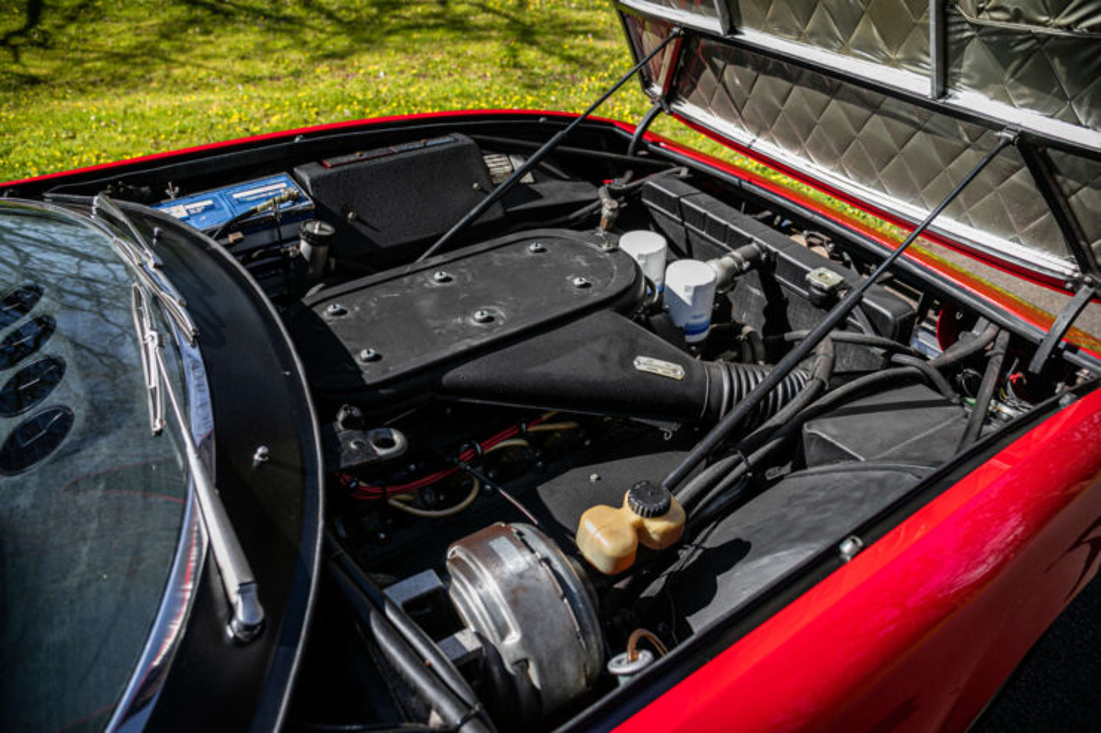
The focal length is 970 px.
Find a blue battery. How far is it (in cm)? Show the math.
Position in the image: (238, 204)
Edges: (153, 207), (311, 202)
Size in the image = sqrt((311 - 153)^2 + (207 - 202)^2) = 158 px
Real size ≈ 27.2 cm
Distance from the camera = focal length * real size / size in the image = 970 * 27.2 / 158 = 167.0 cm
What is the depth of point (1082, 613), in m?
1.793
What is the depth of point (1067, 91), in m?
1.360
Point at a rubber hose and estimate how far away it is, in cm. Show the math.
Position in the image: (405, 626)
Edges: (325, 537), (476, 704)
Size in the image = sqrt((476 - 325)^2 + (704 - 537)^2) = 225 px
Real size ≈ 22.6 cm
Distance from the camera = focal length * real size / size in the image = 970 * 22.6 / 225 = 97.4 cm
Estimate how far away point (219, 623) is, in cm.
90.7
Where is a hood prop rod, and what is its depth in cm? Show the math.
Position in the image: (817, 330)
Edges: (665, 485), (1013, 134)
Size in the image = sqrt((1013 - 665)^2 + (485 - 134)^2) = 494 px
Real size ≈ 68.7 cm
Distance from the camera = focal length * real size / size in the image = 970 * 68.7 / 494 = 134.9 cm
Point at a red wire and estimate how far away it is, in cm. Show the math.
Position in the image: (432, 476)
Edges: (353, 497), (542, 421)
Size in the image = sqrt((542 - 353)^2 + (497 - 421)^2) = 204 px
Real size ≈ 26.8 cm
Distance from the camera = focal length * real size / size in the image = 970 * 26.8 / 204 = 127.4 cm
